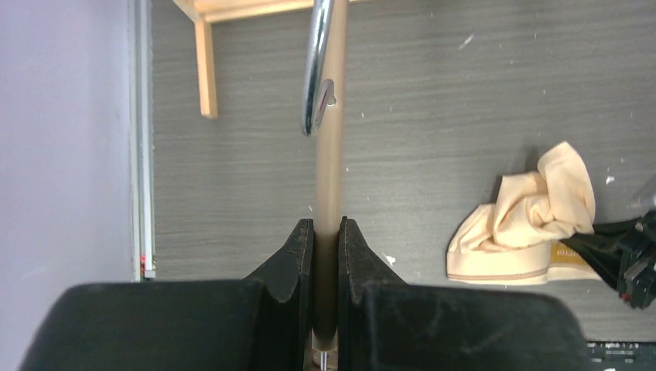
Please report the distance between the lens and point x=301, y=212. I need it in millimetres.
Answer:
approximately 440 millimetres
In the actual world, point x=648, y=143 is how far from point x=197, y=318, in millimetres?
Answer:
approximately 542 millimetres
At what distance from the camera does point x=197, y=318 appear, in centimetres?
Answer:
approximately 3.3 centimetres
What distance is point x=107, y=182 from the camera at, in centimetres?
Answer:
approximately 46.7 centimetres
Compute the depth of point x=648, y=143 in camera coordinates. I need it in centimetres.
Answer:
approximately 39.6 centimetres
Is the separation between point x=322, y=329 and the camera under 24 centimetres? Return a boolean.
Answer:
true
